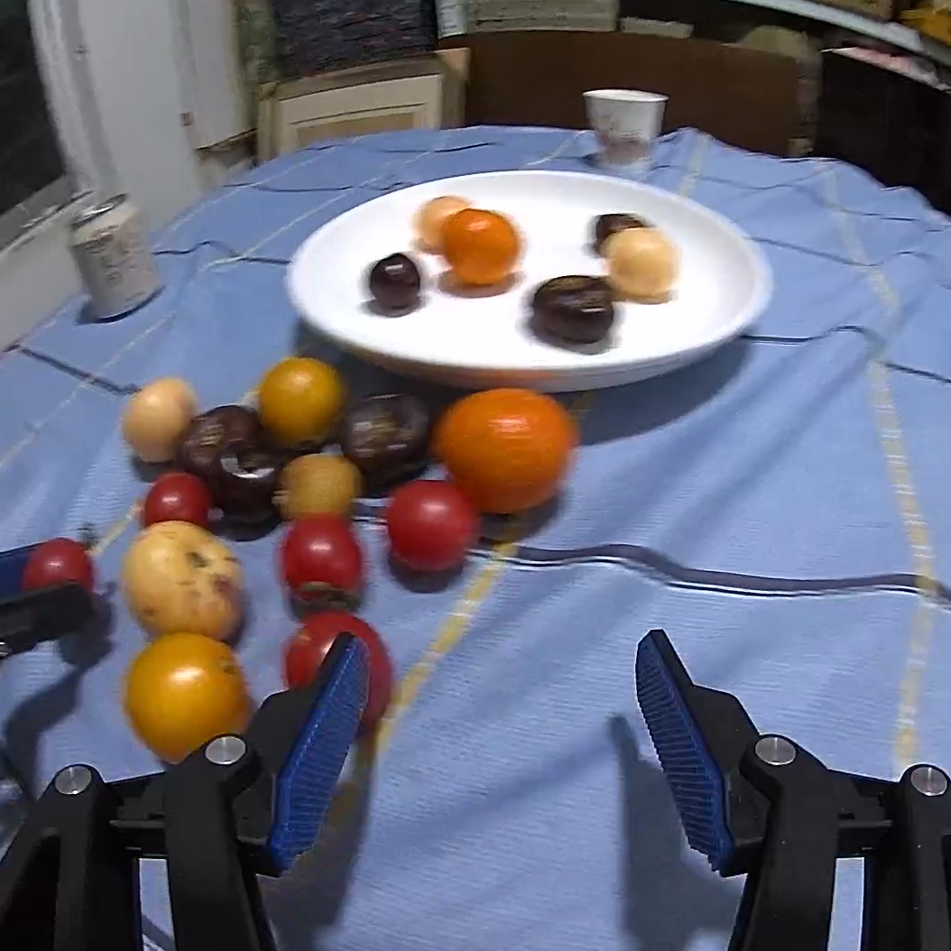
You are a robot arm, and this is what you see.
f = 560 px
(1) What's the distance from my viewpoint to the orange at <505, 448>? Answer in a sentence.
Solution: The depth of the orange at <505, 448> is 17.3 cm.
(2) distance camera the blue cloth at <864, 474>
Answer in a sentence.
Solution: The distance from the camera to the blue cloth at <864, 474> is 20.0 cm.
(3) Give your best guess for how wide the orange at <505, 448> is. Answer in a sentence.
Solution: The physical width of the orange at <505, 448> comes out to 4.4 cm.
